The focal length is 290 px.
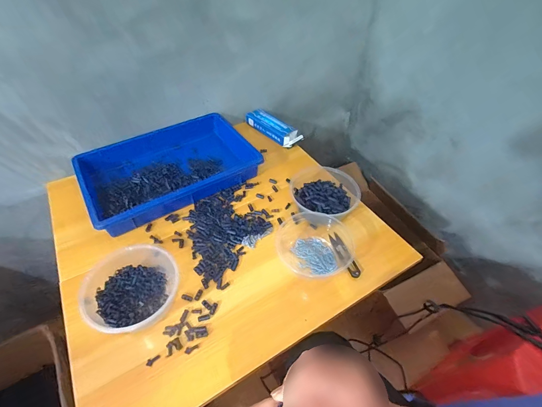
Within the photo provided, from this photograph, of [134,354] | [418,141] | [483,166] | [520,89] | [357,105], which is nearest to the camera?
[134,354]

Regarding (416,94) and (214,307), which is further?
(416,94)

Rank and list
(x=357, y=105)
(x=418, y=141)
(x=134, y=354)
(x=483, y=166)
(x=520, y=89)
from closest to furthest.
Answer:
(x=134, y=354), (x=520, y=89), (x=483, y=166), (x=418, y=141), (x=357, y=105)

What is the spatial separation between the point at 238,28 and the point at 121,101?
0.334 metres

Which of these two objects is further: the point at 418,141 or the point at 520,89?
the point at 418,141

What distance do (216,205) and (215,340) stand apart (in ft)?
0.918

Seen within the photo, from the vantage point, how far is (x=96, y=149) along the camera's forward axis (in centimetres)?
70.2

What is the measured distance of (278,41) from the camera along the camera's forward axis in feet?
2.598

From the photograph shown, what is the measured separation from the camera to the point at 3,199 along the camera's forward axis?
2.247 ft

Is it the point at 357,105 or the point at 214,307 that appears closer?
the point at 214,307

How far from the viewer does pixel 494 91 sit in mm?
711

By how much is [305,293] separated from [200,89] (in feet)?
1.863

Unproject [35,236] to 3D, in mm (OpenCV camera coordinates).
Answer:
(-646, 90, 800)

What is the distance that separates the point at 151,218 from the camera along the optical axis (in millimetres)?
606

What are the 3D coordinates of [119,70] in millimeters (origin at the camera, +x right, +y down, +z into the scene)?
(-327, -288, 630)

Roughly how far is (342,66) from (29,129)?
853mm

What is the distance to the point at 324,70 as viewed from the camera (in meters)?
0.918

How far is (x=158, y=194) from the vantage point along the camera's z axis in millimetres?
646

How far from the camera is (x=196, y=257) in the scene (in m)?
0.552

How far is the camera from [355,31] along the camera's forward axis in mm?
872

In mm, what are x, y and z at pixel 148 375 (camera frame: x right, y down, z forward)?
(-176, 247, 420)

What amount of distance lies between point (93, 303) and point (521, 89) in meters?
0.963

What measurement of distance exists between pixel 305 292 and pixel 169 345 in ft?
0.755
